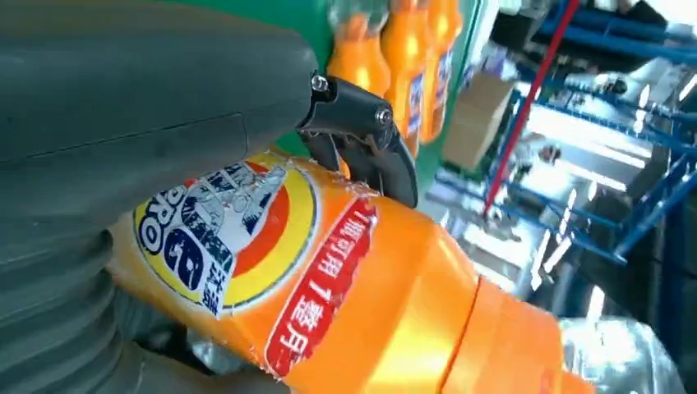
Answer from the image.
Looking through the camera, the spot at pixel (383, 36) is about 17 inches away.
The camera is separated from the spot at pixel (330, 57) by 15 inches.
A straight line from the spot at pixel (330, 57) to the spot at pixel (383, 36) would be 4 inches long.
